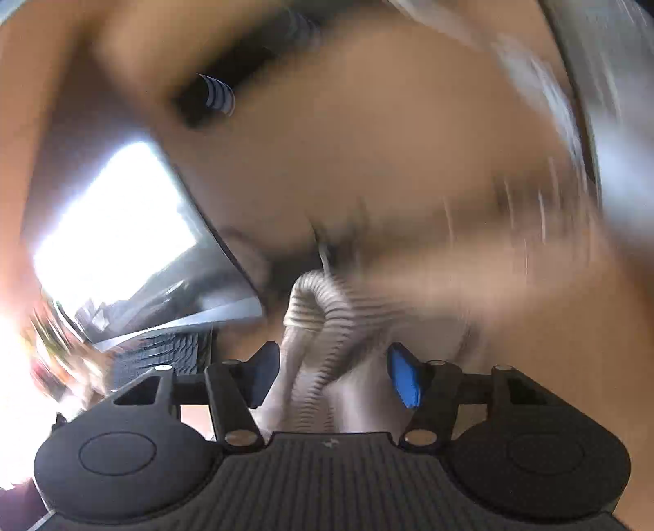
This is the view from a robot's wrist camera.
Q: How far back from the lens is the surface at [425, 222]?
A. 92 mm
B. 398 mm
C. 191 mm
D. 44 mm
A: B
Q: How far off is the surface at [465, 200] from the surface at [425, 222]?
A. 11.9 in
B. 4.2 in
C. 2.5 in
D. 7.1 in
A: C
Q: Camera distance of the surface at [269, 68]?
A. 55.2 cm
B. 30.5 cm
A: B
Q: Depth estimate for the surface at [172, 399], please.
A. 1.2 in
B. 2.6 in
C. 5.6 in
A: B
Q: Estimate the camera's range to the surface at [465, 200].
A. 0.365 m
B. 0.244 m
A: A
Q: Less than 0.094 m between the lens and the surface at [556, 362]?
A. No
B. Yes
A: A
